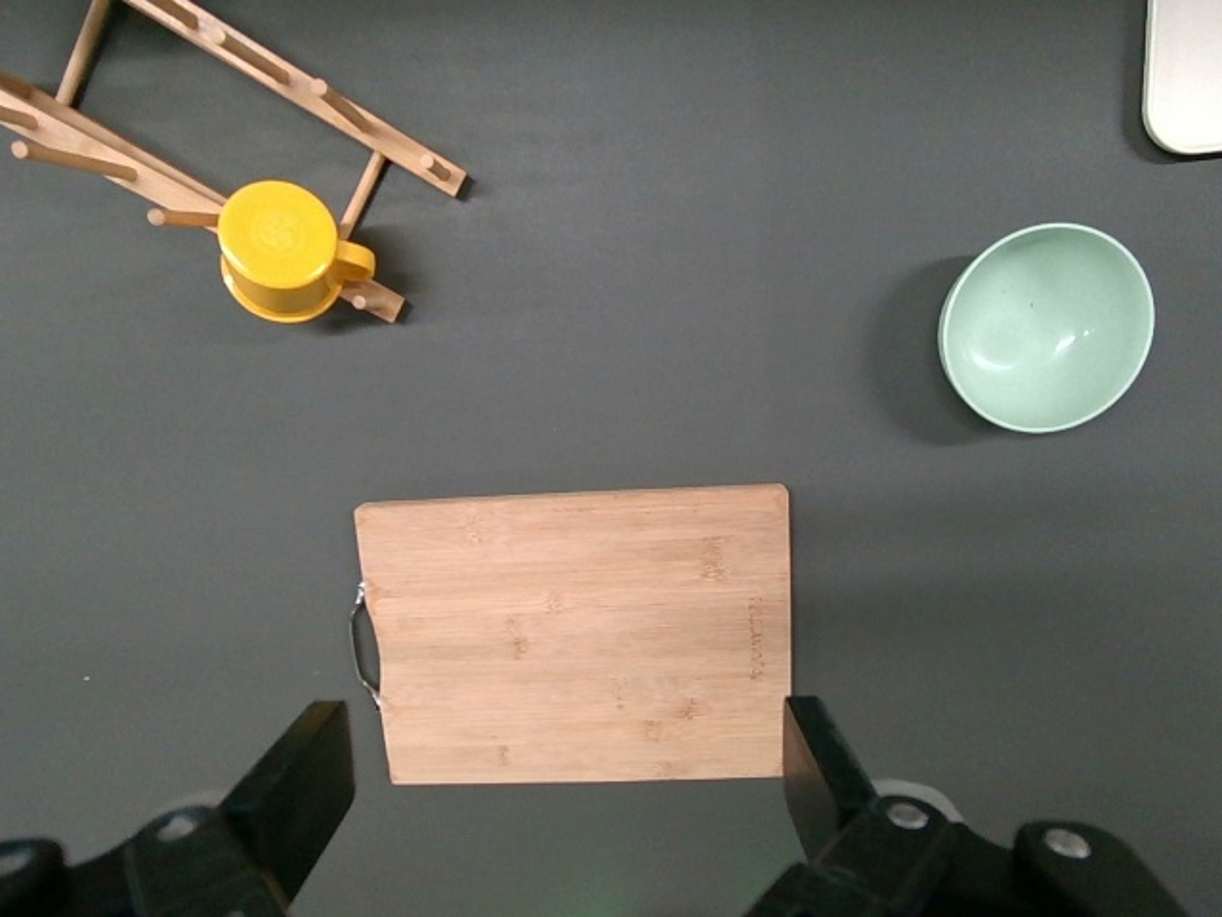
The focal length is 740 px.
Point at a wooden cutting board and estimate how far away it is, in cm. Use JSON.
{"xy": [569, 635], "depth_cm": 58.1}
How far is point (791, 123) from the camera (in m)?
0.513
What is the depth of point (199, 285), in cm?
55.5
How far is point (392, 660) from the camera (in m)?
0.595
